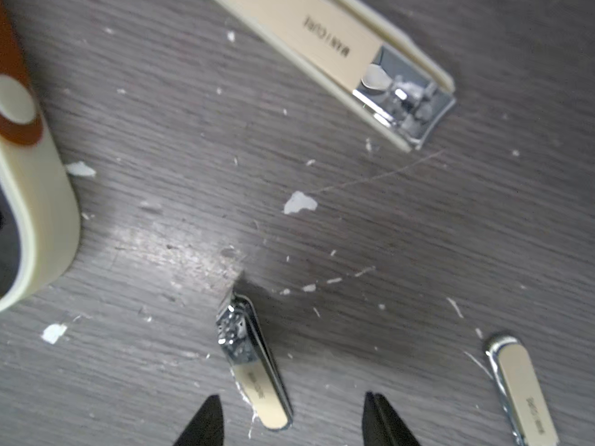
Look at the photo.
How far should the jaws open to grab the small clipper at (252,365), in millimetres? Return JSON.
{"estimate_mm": 17}
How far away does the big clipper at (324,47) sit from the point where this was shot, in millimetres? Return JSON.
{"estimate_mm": 78}
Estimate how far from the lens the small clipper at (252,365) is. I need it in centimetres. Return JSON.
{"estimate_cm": 11.4}
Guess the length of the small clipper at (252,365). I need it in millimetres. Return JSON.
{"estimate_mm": 56}
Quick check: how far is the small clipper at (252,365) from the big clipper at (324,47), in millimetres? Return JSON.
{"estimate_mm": 100}
